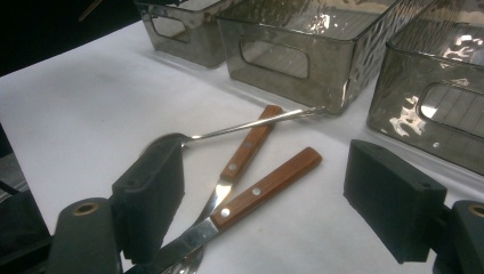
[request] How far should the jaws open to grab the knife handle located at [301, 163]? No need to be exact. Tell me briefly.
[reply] Approximately 14 millimetres.
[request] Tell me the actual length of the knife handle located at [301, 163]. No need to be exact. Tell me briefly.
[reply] Approximately 96 millimetres.
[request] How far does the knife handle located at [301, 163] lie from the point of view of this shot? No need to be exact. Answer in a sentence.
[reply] That's 194 millimetres.
